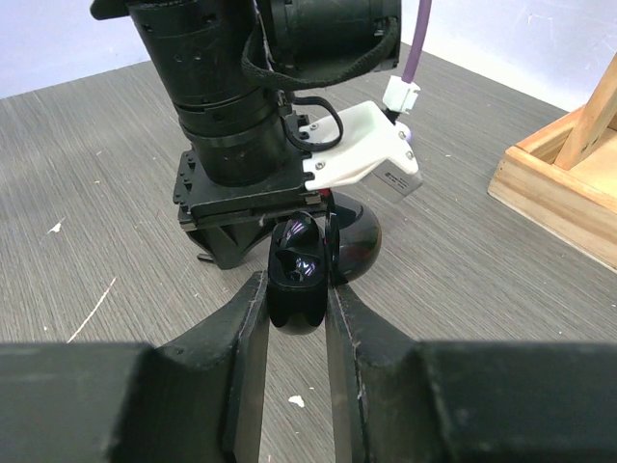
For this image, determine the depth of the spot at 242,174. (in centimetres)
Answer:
22.2 cm.
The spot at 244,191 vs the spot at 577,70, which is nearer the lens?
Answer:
The spot at 244,191.
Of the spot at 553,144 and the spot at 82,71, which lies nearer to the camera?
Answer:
The spot at 553,144.
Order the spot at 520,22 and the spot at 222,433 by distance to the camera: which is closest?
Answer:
The spot at 222,433.
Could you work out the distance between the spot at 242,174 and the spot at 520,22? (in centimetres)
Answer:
53.3 cm.
